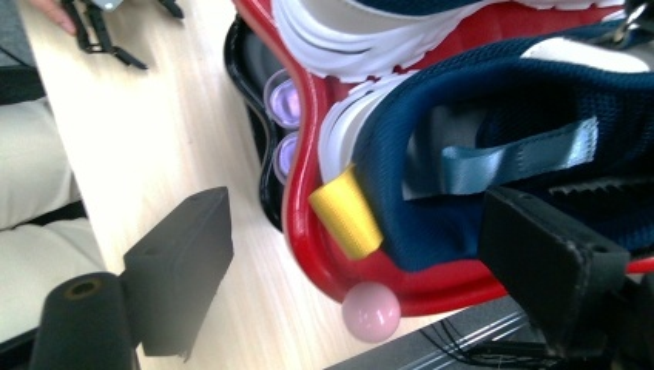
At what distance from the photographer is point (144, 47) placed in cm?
44.9

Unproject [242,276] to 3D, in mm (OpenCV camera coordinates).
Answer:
(-124, 137, 498)

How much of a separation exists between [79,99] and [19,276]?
0.29 metres

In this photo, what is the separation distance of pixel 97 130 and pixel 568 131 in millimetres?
507

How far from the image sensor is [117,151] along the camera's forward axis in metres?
0.45

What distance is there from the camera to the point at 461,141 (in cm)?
14.1

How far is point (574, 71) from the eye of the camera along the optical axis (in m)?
0.11

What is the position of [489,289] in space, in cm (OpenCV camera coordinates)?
(9.4, 6.0, 19.2)

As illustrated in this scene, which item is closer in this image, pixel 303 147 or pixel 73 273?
pixel 303 147

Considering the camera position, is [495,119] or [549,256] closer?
[549,256]

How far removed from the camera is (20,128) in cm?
50.5

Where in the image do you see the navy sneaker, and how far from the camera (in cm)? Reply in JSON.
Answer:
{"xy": [492, 116], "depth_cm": 13.4}

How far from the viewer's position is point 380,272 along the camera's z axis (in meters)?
0.20

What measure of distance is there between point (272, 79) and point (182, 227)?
287 millimetres

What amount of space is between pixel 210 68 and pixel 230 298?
1.094 feet

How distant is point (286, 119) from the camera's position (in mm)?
377

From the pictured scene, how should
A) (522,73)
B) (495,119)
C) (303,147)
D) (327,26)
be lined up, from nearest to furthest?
1. (522,73)
2. (495,119)
3. (327,26)
4. (303,147)

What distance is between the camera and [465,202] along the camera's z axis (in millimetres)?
141
